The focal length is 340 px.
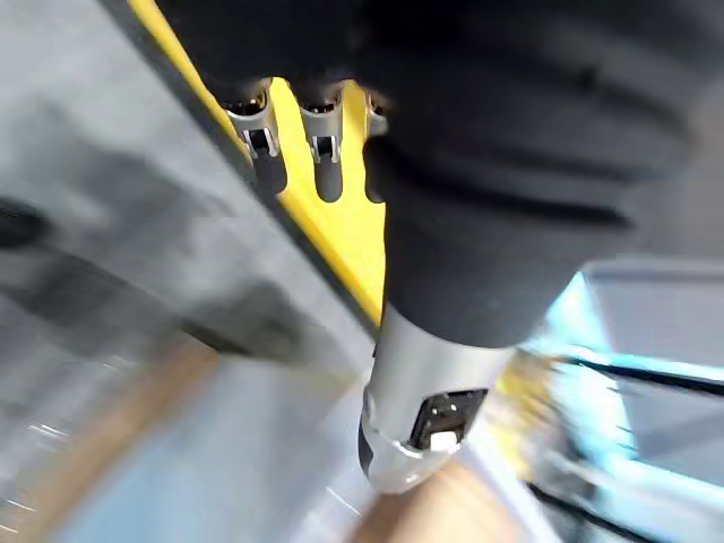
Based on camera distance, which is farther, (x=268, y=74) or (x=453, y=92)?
(x=268, y=74)

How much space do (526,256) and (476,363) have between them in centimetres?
2.9

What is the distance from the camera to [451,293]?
2.82 inches

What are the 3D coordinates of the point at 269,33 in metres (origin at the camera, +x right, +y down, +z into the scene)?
(-0.021, -0.052, 0.072)

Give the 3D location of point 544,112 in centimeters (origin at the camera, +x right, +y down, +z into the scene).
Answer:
(2.5, -2.4, 5.0)

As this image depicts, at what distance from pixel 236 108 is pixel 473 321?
0.392 feet

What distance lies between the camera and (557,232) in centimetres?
6.0

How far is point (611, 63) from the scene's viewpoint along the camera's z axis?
4.5cm

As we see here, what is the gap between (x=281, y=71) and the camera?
0.083 m

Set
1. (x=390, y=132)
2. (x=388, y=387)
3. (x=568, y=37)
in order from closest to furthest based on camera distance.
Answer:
(x=568, y=37)
(x=390, y=132)
(x=388, y=387)

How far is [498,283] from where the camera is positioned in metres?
0.068

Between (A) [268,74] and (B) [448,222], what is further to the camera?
(A) [268,74]

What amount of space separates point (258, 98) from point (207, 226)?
19.85 inches

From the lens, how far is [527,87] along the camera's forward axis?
0.048m

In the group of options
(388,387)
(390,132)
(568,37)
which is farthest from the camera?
(388,387)

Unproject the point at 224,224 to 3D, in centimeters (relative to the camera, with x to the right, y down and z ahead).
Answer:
(-25.4, -9.9, 58.9)

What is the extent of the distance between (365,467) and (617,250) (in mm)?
100

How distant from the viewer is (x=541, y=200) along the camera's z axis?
59mm

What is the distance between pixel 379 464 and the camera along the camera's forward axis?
109 mm

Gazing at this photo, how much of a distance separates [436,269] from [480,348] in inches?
0.89

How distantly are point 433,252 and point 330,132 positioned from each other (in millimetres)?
109

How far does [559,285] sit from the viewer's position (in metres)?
0.071
